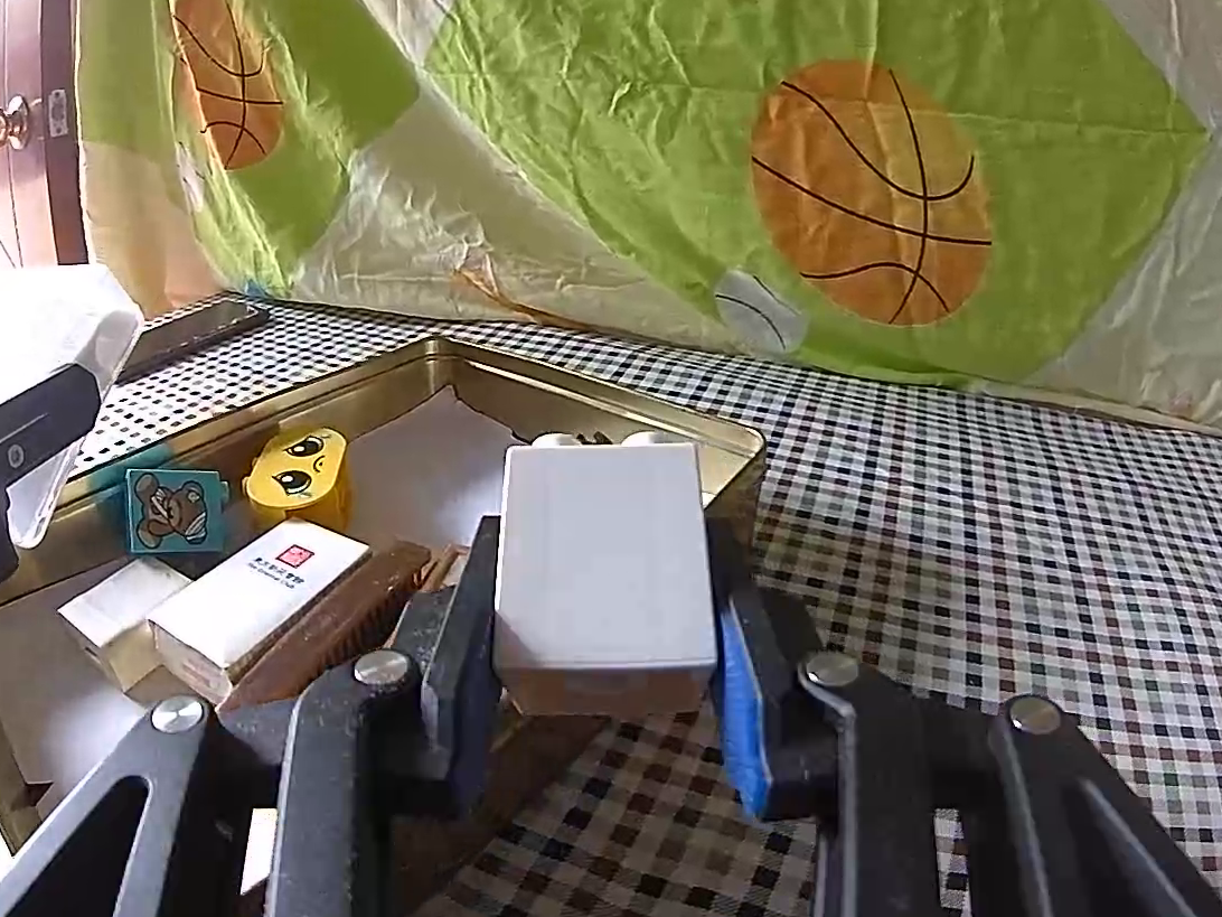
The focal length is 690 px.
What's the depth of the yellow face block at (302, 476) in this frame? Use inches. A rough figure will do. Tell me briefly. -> The yellow face block at (302, 476) sits 10 inches from the camera.
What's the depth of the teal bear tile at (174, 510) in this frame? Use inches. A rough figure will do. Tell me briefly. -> The teal bear tile at (174, 510) sits 9 inches from the camera.
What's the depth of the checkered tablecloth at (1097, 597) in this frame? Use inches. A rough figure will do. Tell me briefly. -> The checkered tablecloth at (1097, 597) sits 9 inches from the camera.
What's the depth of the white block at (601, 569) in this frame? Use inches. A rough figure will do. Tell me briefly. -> The white block at (601, 569) sits 4 inches from the camera.
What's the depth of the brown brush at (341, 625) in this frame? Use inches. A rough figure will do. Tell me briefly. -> The brown brush at (341, 625) sits 7 inches from the camera.
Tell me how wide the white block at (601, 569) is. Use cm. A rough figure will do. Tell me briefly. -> The real width of the white block at (601, 569) is roughly 3 centimetres.
